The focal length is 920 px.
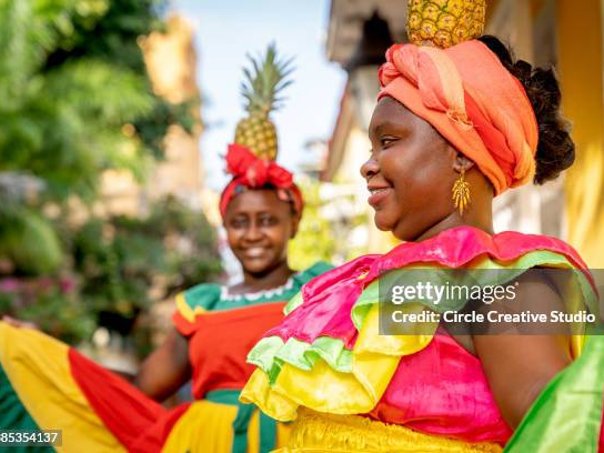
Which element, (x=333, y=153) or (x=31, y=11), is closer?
(x=31, y=11)

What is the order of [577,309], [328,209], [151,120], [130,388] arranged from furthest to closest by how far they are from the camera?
1. [151,120]
2. [328,209]
3. [130,388]
4. [577,309]

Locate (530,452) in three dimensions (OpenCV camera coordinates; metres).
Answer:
(0.36, 0.36, 1.46)

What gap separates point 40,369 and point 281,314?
908 millimetres

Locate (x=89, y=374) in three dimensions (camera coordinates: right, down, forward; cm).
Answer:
(-77, 54, 334)

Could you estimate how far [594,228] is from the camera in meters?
3.92

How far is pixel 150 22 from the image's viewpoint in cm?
1611

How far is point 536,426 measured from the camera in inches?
57.6

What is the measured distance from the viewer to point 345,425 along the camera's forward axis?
194cm

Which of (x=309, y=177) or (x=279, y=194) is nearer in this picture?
(x=279, y=194)

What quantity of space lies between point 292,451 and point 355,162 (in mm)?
10943

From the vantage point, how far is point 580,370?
1.42 metres

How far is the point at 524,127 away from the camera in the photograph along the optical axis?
1934 mm

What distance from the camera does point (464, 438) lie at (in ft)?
6.03

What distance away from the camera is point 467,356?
5.90 feet

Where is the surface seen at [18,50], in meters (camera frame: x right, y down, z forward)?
(-3.71, -2.30, 12.09)

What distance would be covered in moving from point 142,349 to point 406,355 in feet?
53.2

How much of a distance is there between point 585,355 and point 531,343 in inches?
9.1

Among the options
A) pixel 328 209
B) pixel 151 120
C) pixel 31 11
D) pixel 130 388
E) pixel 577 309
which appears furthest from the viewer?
pixel 151 120

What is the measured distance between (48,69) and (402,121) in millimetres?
13700

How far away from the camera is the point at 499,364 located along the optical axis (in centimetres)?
169

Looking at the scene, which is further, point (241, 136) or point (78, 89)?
point (78, 89)

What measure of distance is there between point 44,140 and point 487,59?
36.5ft
